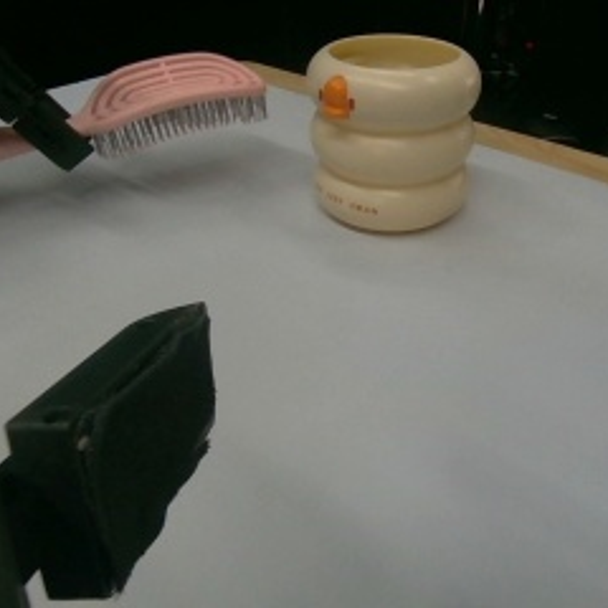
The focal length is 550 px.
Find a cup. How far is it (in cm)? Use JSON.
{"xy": [391, 127], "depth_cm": 29.8}
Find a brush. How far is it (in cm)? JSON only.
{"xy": [176, 95], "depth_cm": 34.5}
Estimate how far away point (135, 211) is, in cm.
36.3
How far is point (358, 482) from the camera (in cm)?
20.7
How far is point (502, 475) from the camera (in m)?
0.211
